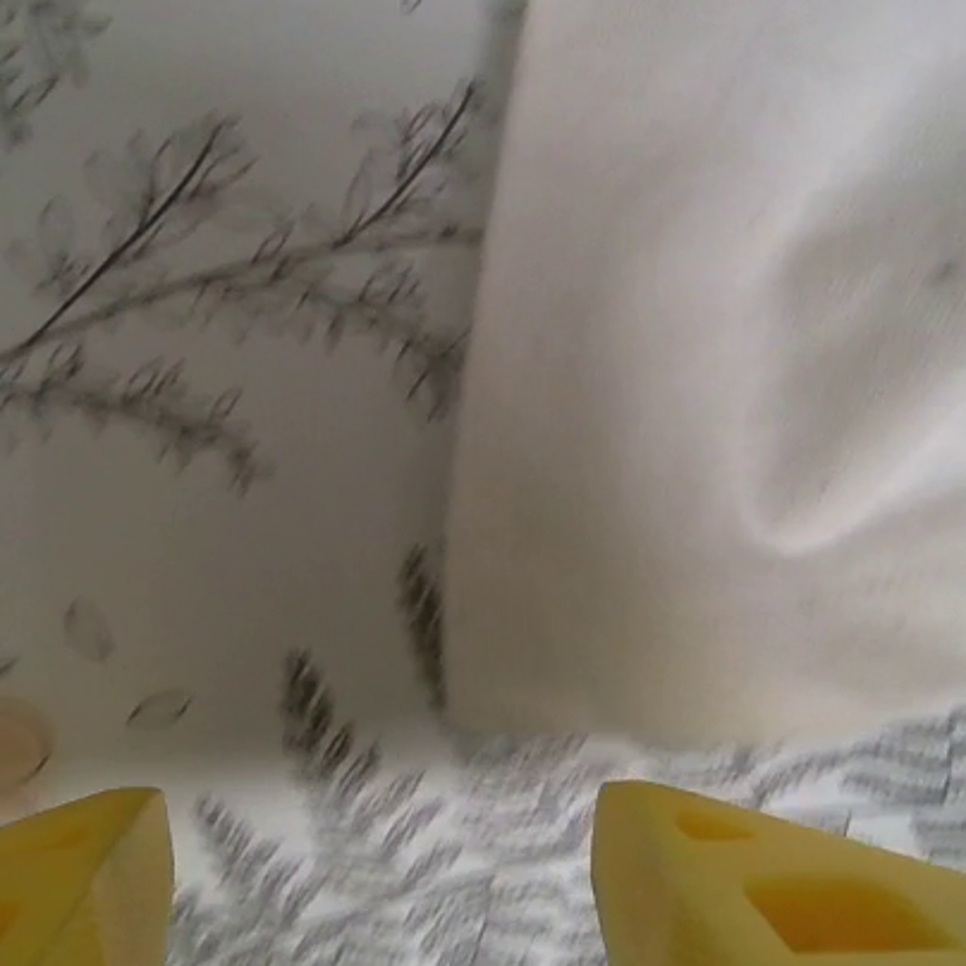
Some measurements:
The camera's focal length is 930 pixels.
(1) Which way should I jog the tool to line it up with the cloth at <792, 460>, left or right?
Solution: right
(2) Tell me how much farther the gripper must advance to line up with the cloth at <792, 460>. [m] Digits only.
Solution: 0.030
